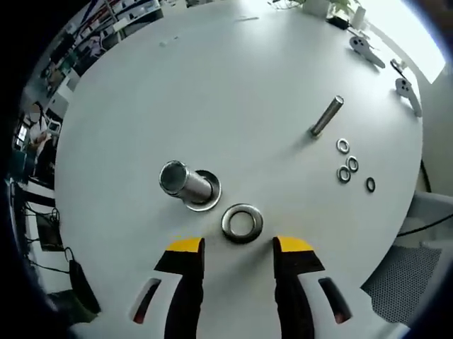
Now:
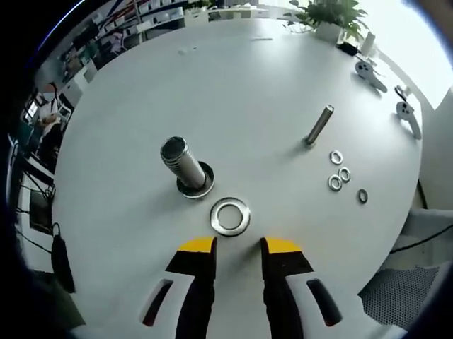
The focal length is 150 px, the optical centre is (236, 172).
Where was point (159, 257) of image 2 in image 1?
hidden
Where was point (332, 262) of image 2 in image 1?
[343, 253]
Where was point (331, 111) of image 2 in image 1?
[341, 103]
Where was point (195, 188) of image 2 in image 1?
[202, 202]
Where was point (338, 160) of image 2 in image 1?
[345, 149]
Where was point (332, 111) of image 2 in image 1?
[342, 103]
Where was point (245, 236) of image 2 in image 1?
[259, 240]
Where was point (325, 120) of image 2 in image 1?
[334, 111]
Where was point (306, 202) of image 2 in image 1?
[316, 198]
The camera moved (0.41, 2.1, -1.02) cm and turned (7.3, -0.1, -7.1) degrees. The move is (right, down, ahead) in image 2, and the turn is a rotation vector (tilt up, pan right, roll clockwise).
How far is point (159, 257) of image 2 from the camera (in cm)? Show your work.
Same point in image 1: hidden, so can't triangulate
Depth ≈ 11.4 cm
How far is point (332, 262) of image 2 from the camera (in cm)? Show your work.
Same point in image 1: (343, 253)
Lens distortion: too large to triangulate
Depth ≈ 10.7 cm
